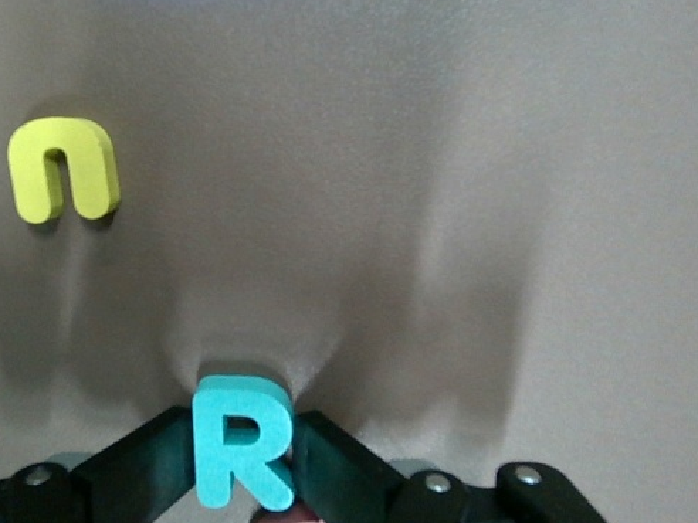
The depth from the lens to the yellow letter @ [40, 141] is 12.7cm.
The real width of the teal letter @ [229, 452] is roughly 2.4cm.
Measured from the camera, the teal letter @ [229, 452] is 13.6cm away.
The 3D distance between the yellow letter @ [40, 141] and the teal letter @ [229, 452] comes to 8.8cm.
